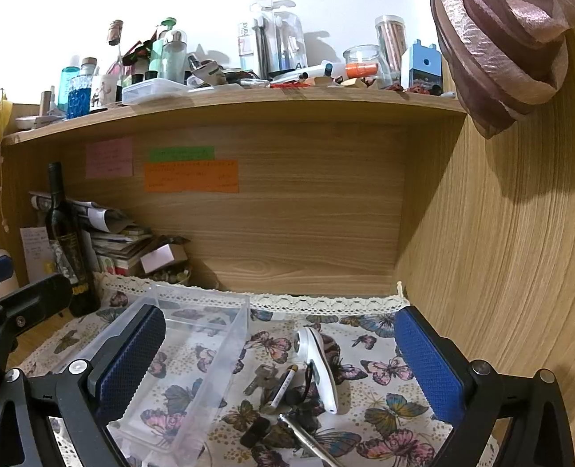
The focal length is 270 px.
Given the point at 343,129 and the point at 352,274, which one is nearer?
the point at 343,129

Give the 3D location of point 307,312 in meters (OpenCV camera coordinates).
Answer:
(0.035, 0.138, 0.468)

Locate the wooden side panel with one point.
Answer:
[530, 249]

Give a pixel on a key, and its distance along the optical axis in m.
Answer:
(261, 378), 0.320 m

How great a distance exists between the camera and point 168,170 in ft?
1.666

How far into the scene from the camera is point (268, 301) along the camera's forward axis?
18.89 inches

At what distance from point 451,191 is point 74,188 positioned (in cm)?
77.4

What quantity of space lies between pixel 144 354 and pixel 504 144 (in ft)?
1.013

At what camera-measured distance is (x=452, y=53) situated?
127 mm

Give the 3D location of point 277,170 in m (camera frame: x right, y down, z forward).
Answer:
(-0.018, -0.117, 0.500)

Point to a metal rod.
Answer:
(312, 441)

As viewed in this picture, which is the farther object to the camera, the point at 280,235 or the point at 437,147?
the point at 280,235

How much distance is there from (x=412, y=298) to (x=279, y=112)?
1.173ft

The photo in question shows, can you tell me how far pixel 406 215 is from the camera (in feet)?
1.564

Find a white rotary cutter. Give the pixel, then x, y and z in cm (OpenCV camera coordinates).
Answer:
(321, 365), at (4.3, 16.3, 31.0)

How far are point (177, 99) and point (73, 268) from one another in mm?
355

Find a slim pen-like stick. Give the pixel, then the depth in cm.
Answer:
(283, 387), 28.6 cm

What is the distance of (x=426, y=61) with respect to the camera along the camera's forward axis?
0.934 feet

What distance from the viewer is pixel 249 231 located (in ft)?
1.762

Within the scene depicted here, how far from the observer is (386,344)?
1.258ft

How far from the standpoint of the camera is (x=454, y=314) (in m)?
0.281
